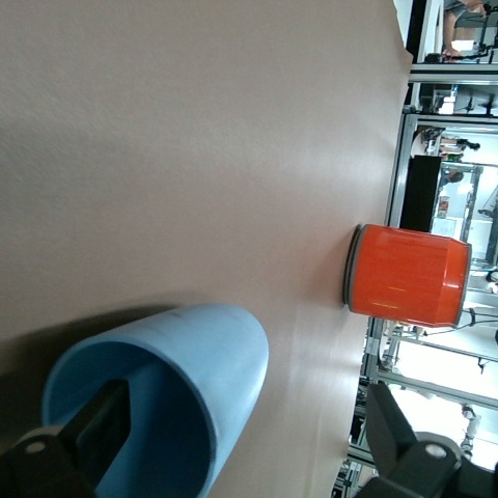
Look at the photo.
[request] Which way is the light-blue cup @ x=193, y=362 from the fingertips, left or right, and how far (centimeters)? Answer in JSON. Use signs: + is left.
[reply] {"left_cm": 2.0}
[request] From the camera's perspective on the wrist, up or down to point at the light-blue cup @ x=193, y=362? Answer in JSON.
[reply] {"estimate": "up"}
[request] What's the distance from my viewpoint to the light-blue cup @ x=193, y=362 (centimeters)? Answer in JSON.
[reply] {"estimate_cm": 14.9}
